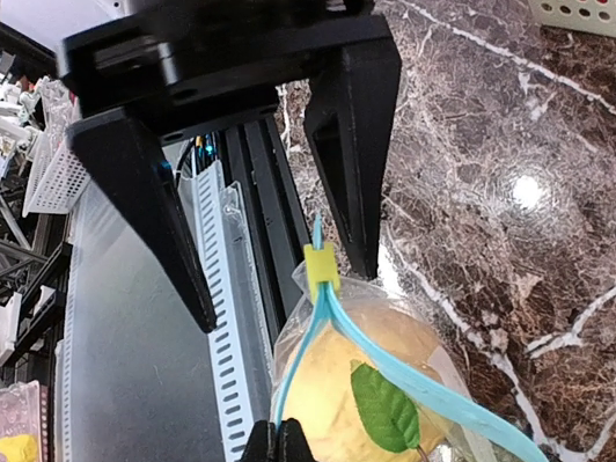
Find the depth of the surface at [237, 332]. In cm, please. Leave out the unit.
=> 32.1
I'd like to know how much farther the surface at [66, 441] is than the surface at [182, 453] from where the camera is. In cm, please. Leave out the unit.
=> 14.6
depth of the surface at [486, 212]
In cm, please. Leave out the unit.
=> 23.1
What depth would a depth sensor at the camera report for the surface at [585, 276]? In cm, please. Leave out the unit.
=> 18.0
Report the point-to-point distance between the surface at [374, 254] and the surface at [66, 441]. In cm, please. Leave out the unit.
=> 57.9
depth of the surface at [374, 254]
In cm, please. Leave out the unit.
=> 13.3
What's the camera depth reading for the surface at [301, 133]? In cm, please. Leave out the unit.
=> 36.7
